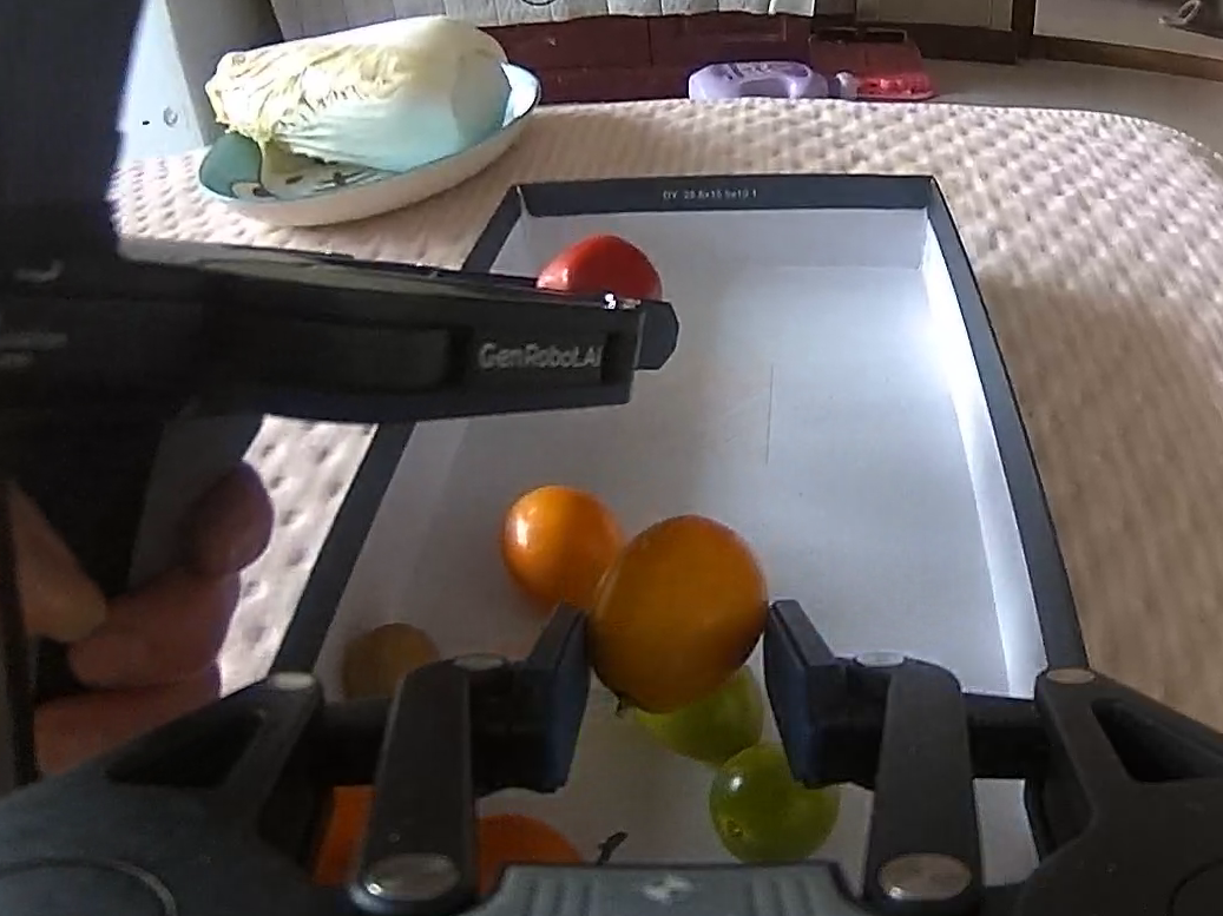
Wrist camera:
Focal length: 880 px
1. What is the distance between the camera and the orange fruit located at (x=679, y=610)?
Close to 0.132 m.
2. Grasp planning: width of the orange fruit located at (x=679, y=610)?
0.026 m wide.
